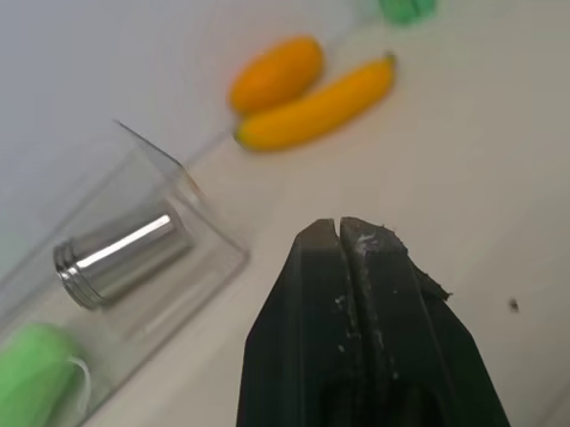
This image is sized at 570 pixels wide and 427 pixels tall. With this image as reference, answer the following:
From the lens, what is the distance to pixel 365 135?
407mm

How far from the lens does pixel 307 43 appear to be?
48.8 cm

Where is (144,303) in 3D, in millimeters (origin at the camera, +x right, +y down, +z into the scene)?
(-112, 72, 383)

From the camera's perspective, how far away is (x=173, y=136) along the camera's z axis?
49.3 cm

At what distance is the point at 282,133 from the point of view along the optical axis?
0.435 metres

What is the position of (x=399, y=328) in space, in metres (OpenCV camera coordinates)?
(0.015, 0.015, 0.064)

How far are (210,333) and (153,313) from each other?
0.063m

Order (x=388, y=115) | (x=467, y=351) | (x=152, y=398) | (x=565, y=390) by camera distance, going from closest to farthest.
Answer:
(x=467, y=351) < (x=565, y=390) < (x=152, y=398) < (x=388, y=115)

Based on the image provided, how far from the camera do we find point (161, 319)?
14.23 inches

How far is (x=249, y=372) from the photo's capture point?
0.063 meters

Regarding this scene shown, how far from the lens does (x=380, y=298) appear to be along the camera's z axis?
67mm

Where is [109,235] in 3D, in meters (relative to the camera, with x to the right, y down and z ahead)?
(-0.138, 0.017, 0.378)

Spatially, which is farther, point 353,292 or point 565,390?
point 565,390

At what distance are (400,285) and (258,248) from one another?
0.987ft

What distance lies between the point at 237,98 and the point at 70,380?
0.981 ft

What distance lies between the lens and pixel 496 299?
0.819 ft

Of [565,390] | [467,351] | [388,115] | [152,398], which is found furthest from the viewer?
[388,115]

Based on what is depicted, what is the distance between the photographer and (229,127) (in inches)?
20.59

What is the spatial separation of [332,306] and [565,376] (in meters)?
0.197

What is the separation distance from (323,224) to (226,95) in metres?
0.438

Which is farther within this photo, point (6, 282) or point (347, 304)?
point (6, 282)

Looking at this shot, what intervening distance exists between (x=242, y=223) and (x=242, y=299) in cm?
8.0

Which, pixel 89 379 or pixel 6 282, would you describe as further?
pixel 6 282
